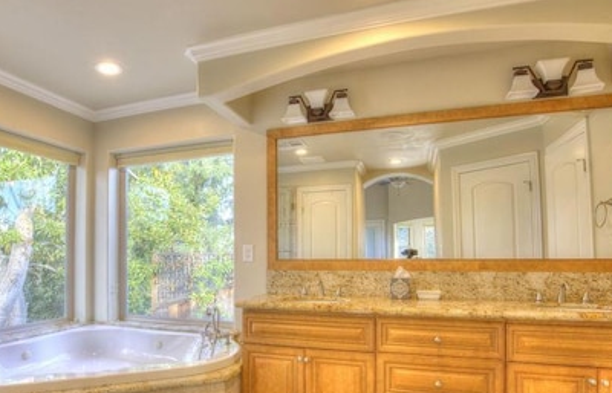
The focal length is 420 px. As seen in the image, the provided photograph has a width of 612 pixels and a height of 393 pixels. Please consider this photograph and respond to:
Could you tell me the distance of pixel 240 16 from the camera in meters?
2.30

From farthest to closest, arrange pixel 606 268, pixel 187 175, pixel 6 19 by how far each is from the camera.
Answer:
pixel 187 175 > pixel 606 268 > pixel 6 19

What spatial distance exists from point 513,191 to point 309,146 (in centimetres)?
131

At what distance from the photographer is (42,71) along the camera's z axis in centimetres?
276

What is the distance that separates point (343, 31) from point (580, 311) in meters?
1.90

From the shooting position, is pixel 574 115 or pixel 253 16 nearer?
pixel 253 16

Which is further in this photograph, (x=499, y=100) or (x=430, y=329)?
(x=499, y=100)

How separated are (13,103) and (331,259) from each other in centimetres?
259

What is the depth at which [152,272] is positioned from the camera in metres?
3.46

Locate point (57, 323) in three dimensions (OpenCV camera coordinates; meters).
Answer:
(-2.12, 1.07, 3.18)

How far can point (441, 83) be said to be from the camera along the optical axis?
2.90 m

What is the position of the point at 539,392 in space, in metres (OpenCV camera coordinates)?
(1.11, 0.96, 2.15)

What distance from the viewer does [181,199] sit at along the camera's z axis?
349 cm

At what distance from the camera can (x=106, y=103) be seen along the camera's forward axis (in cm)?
341

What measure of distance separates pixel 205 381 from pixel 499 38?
90.9 inches

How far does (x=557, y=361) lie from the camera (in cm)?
215

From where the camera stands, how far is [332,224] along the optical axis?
3021mm

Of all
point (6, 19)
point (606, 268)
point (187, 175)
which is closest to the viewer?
point (6, 19)

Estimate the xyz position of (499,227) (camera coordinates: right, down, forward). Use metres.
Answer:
(1.16, 0.21, 2.80)

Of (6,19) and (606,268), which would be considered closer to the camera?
(6,19)

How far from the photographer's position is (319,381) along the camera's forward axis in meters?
2.35

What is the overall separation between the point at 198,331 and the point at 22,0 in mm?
2423

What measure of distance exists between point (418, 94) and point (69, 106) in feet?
8.92
